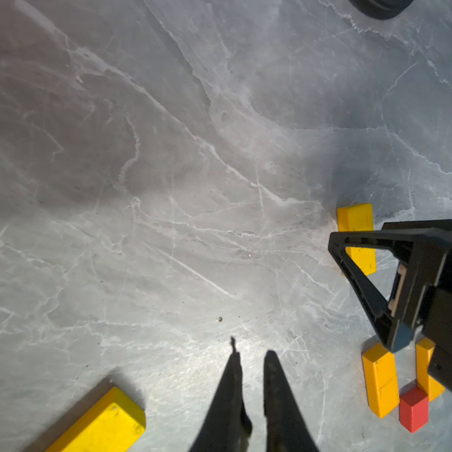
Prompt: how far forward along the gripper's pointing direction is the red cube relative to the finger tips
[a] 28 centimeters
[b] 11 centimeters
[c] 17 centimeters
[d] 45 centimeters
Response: b

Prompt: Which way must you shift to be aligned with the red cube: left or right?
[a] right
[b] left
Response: a

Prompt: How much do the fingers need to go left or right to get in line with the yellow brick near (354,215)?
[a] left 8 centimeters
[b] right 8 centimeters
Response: b

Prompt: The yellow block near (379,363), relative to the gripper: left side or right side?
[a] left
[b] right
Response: b

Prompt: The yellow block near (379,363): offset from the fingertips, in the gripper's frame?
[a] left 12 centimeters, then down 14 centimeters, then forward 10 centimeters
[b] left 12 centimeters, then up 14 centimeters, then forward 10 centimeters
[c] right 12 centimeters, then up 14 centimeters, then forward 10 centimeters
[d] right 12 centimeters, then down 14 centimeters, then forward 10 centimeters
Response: d

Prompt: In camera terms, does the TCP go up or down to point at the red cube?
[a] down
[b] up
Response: a

